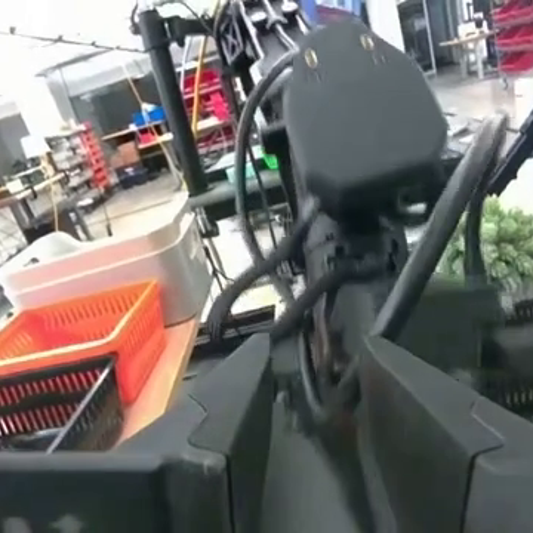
The gap from the gripper tips to the black basket at (54, 406) is around thirty-three centimetres.
